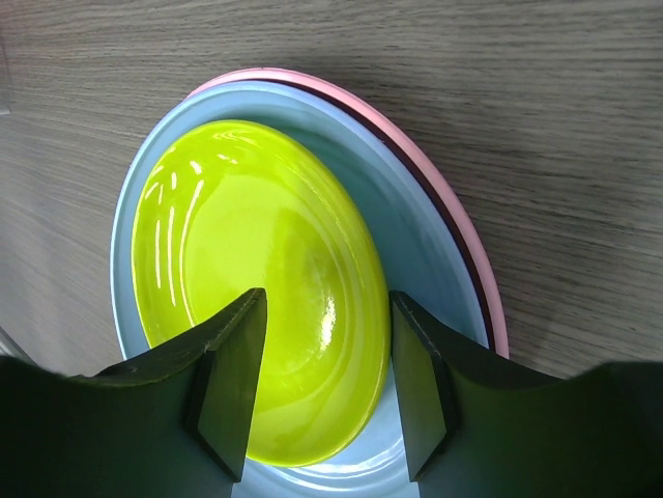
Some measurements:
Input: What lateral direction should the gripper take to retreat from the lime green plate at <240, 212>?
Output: right
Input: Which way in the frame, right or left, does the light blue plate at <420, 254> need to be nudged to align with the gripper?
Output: left
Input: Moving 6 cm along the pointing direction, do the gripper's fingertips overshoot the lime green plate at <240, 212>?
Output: yes
